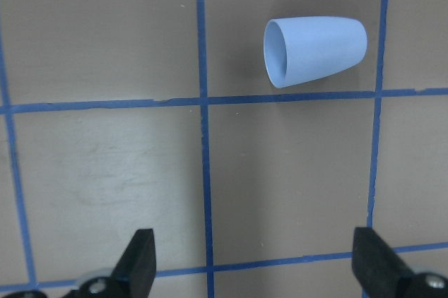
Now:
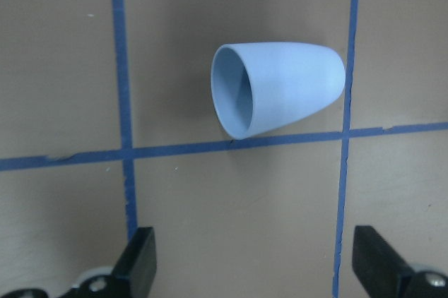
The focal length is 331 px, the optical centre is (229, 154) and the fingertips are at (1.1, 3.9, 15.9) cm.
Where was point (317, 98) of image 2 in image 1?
[339, 59]
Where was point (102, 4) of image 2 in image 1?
out of view
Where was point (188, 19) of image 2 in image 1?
[248, 2]
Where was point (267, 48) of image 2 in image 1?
[302, 20]
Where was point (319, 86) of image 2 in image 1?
[341, 50]
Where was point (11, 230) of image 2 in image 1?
[130, 147]
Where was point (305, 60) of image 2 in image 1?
[332, 29]
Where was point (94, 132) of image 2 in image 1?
[182, 84]
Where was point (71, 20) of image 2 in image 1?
[169, 10]
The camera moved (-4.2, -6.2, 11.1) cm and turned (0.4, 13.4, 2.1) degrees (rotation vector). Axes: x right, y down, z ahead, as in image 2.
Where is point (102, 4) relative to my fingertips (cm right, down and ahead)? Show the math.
Match in image 1: out of view, so can't triangulate
Depth by eye: about 26.6 cm
Right of the camera = (x - centre x) * depth / focal length = (102 - 229) * 26.6 / 331 = -10.2 cm
Down from the camera = (y - centre y) * depth / focal length = (4 - 154) * 26.6 / 331 = -12.1 cm
From the fingertips = (right, down, depth) - fingertips = (-10.2, -12.1, 26.6) - (1.1, 3.9, 15.9) = (-11.3, -16.0, 10.7) cm
If I closed now, would that point be between the fingertips? no
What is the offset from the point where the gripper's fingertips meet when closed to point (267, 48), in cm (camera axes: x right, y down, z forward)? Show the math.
Match in image 1: (302, 20)
Lens distortion: small
Corrected for the turn = (302, 20) rotated by (-0.4, -13.4, -2.1) degrees = (219, 24)
Disparity in x = 219 - 267 = -48 px
Pixels from centre = 219 - 229 = -10 px
Depth = (focal length * move right - pixels from centre * move ahead) / disparity = (331 * (-4.2) - (-10) * 11.1) / (-48) = (-1390.2 - (-111)) / (-48) = -1279.2 / (-48) = 26.7 cm
Right of the camera = (x - centre x) * depth / focal length = (267 - 229) * 26.7 / 331 = 3.1 cm
Down from the camera = (y - centre y) * depth / focal length = (48 - 154) * 26.7 / 331 = -8.6 cm
From the fingertips = (right, down, depth) - fingertips = (3.1, -8.6, 26.7) - (1.1, 3.9, 15.9) = (2.0, -12.5, 10.8) cm
If I closed now, would that point be between the fingertips? no
